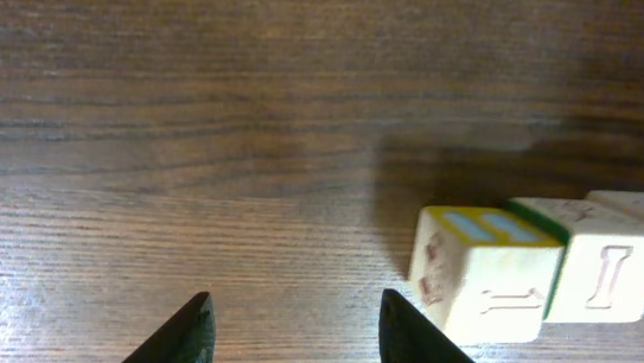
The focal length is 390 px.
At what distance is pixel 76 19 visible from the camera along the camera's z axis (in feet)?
0.326

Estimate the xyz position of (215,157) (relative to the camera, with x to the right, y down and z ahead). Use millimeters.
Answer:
(-33, -7, 116)

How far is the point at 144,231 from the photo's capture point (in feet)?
0.389

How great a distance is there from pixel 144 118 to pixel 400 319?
0.287ft

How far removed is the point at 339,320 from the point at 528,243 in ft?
0.222

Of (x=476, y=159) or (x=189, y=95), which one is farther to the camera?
(x=476, y=159)

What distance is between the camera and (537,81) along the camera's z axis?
0.416 feet

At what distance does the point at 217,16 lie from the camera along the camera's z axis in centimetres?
10.5

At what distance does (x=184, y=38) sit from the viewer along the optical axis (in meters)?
0.105

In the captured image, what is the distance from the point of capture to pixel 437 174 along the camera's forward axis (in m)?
0.130

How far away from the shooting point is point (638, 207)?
0.131 m

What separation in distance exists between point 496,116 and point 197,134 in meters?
0.095

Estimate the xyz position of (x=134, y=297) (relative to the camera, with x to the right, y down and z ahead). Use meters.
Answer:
(-0.062, 0.038, 0.124)

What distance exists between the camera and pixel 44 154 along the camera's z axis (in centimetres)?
10.7

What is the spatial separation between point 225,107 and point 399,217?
0.067 m

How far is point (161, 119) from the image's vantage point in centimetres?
11.0

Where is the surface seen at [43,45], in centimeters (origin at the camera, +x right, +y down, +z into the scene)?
(-7.6, -3.7, 10.0)

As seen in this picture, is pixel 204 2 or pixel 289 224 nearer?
pixel 204 2

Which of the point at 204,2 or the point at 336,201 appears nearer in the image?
the point at 204,2

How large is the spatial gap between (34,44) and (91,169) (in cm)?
3.7

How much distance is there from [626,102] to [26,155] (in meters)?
0.192
